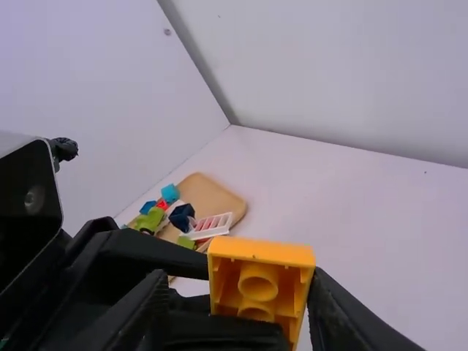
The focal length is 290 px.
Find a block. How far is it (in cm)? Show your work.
Pixel: (262, 274)
Opposite edges: (209, 276), (307, 300)
Size in the image = √((307 - 209)² + (300 - 276)²) = 101 px
Real size ≈ 3.2 cm
Distance = focal length × real size / size in the image = 290 × 3.2 / 101 = 9.2 cm
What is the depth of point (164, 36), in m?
0.727
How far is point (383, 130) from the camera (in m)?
0.448
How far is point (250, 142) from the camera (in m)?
0.717
